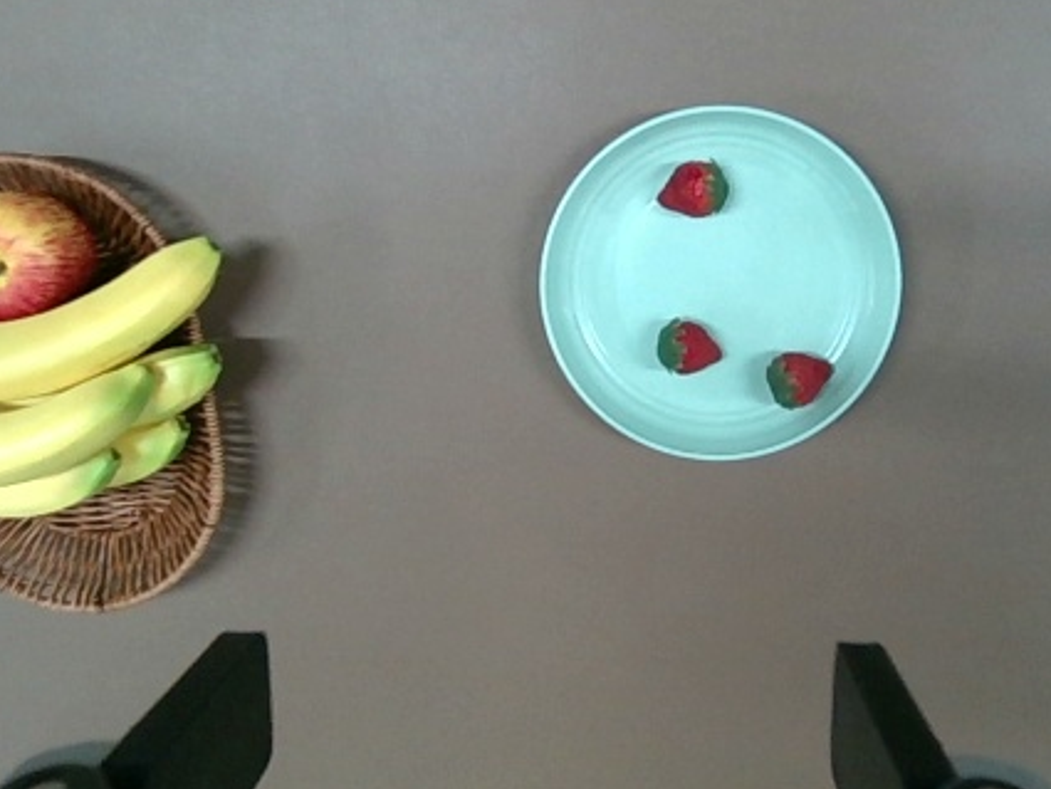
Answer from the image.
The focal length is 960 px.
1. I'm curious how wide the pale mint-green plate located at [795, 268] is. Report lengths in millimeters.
200 millimeters
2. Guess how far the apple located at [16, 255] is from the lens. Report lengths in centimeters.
50.3 centimeters
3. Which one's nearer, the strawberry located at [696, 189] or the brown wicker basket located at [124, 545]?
The strawberry
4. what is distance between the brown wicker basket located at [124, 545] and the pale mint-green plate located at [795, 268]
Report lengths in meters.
0.449 meters
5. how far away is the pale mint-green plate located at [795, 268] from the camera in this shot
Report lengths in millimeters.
546 millimeters
